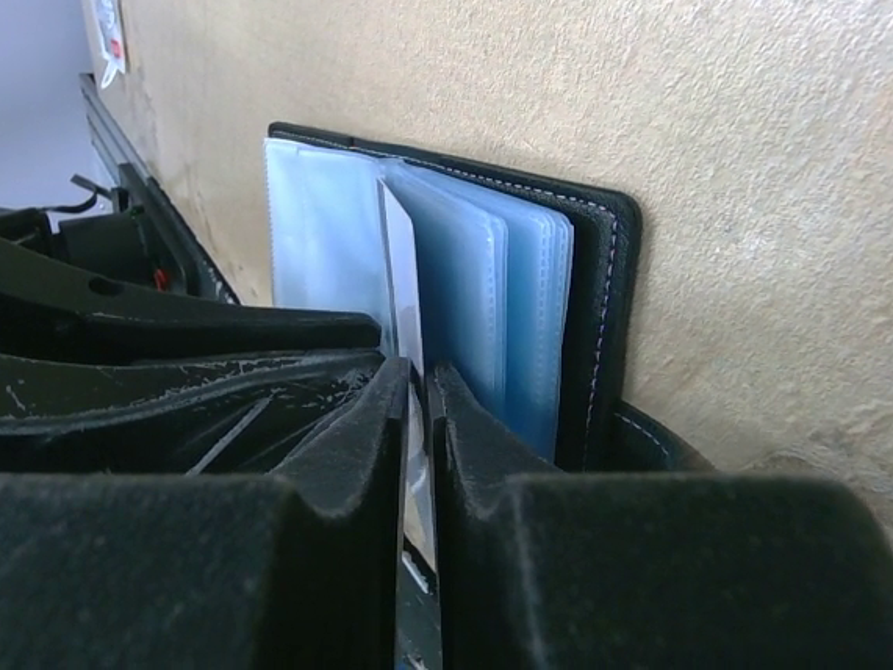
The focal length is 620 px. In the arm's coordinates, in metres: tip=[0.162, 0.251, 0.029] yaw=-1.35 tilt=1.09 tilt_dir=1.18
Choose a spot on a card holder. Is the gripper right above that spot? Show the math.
Card holder: pixel (604, 216)
Spot straight below the gripper: (482, 349)
Gap right in the picture ~ 0.039 m
Gap up in the picture ~ 0.042 m
Picture right, in the arm's axes = (cos(yaw), sin(yaw)) = (cos(-1.35), sin(-1.35)) = (0.219, -0.976)
Picture up, in the arm's axes = (-sin(yaw), cos(yaw)) = (0.976, 0.219)
Move = gap right * picture right + gap up * picture up = 0.039 * (0.219, -0.976) + 0.042 * (0.976, 0.219) = (0.050, -0.029) m
Goal = tip + move = (0.162, 0.251) + (0.050, -0.029) = (0.212, 0.222) m
Length of the move = sqrt(0.050**2 + (-0.029)**2) = 0.058 m
Lined up (within 0.02 m)? 0.058 >= 0.02, so no
